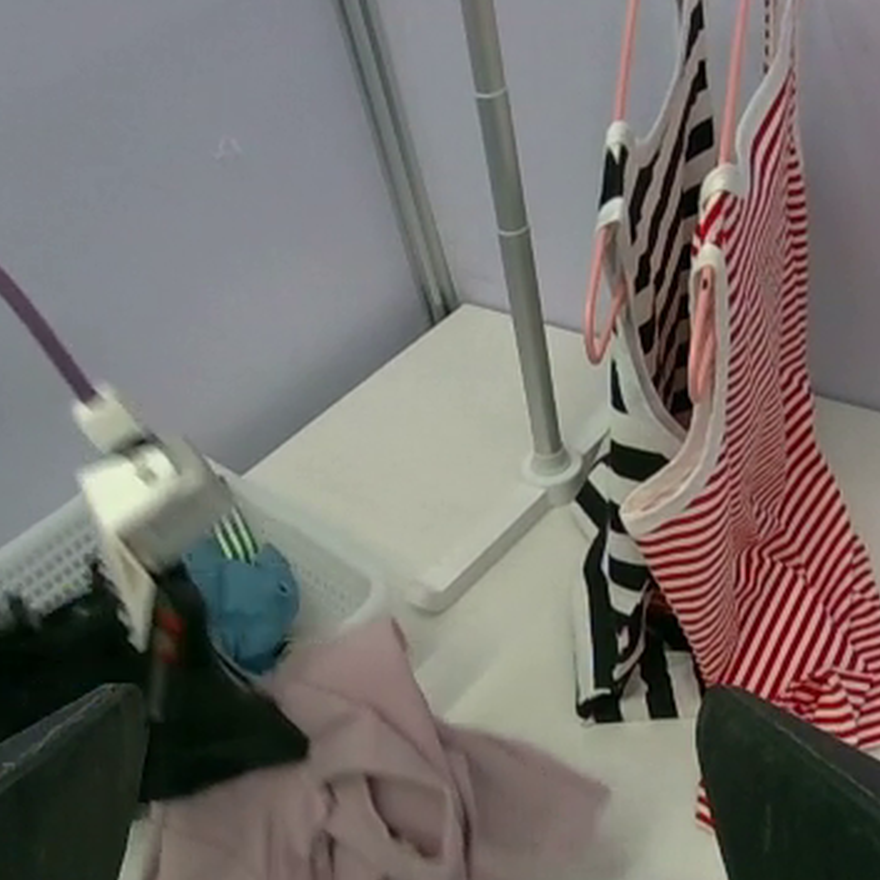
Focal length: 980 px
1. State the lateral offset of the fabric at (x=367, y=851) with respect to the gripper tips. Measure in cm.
left: 2.7 cm
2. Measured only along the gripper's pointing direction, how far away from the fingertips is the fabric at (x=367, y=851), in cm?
11.0 cm
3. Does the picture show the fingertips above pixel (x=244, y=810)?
yes
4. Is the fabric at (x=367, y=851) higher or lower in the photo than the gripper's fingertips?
lower
